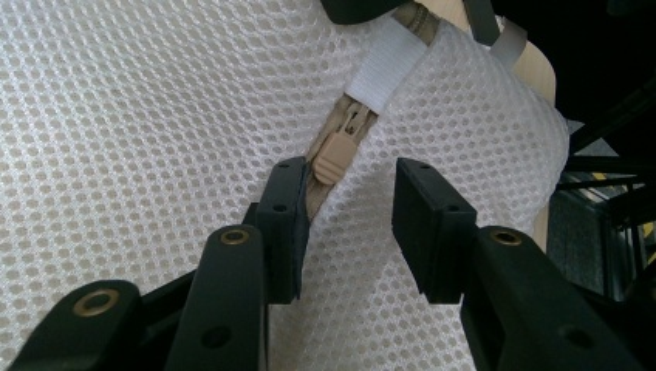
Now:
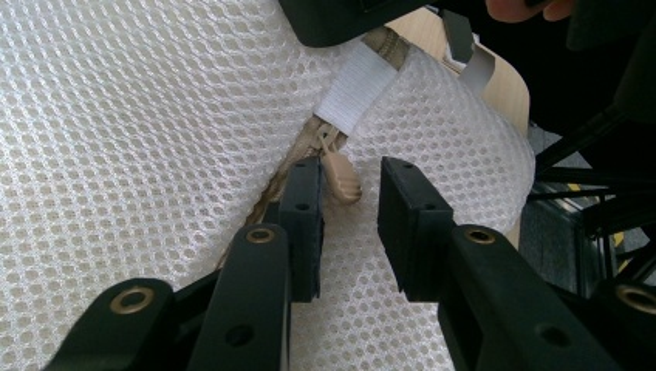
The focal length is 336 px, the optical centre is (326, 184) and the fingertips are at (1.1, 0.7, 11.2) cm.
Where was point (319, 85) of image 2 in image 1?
[350, 63]
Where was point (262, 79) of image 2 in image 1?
[294, 59]
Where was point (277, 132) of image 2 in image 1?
[308, 111]
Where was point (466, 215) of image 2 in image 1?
[499, 192]
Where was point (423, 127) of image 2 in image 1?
[454, 103]
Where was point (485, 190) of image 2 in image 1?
[517, 167]
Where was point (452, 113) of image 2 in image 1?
[484, 88]
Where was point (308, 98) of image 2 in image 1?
[339, 76]
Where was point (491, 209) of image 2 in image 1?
[524, 186]
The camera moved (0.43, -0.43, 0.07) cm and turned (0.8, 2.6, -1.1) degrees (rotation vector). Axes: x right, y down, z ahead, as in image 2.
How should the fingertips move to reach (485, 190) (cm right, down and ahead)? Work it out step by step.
Same point in image 1: (517, 167)
Lens distortion: small, but the point shifts too little to triangulate reliably
Depth ≈ 13.3 cm
Right of the camera = (x - centre x) × depth / focal length = (485 - 326) × 13.3 / 336 = 6.3 cm
Down from the camera = (y - centre y) × depth / focal length = (190 - 184) × 13.3 / 336 = 0.2 cm
Offset = (right, down, depth) - fingertips = (6.3, 0.2, 13.3) - (1.1, 0.7, 11.2) = (5.2, -0.5, 2.1) cm
Between the fingers? no
